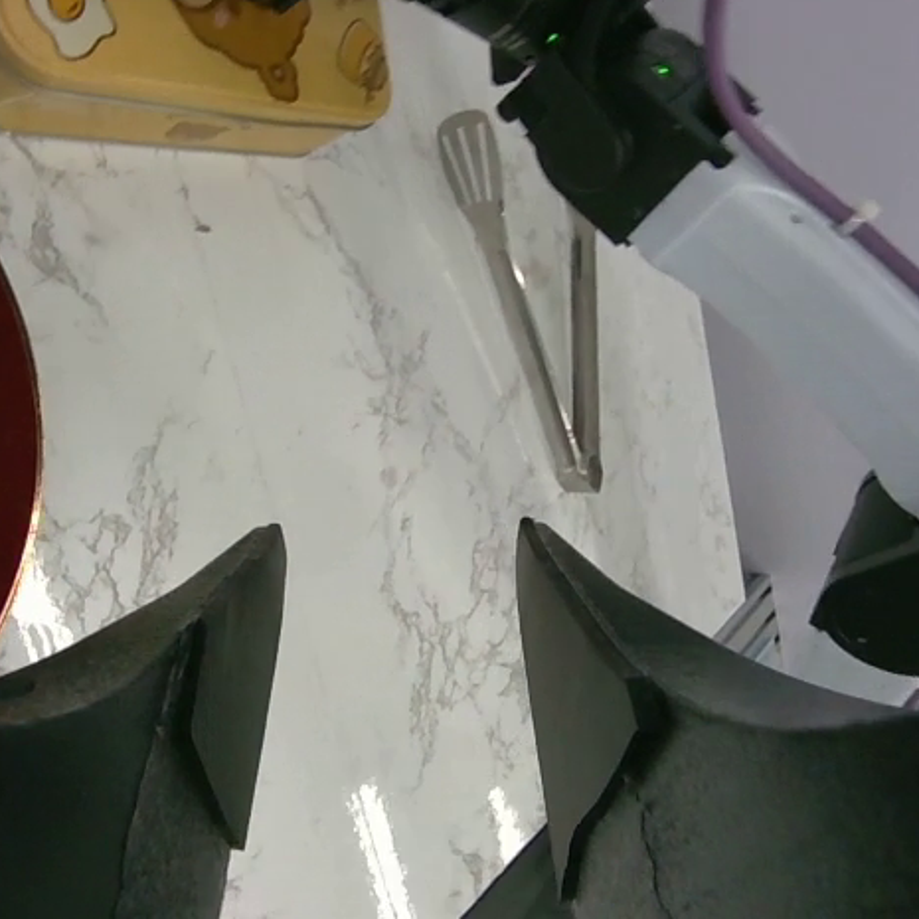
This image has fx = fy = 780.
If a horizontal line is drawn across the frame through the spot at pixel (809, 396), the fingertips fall below it.
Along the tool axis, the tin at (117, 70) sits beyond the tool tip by 20.1 cm.
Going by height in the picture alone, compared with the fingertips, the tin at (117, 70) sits higher.
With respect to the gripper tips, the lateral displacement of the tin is 10.2 cm to the left.
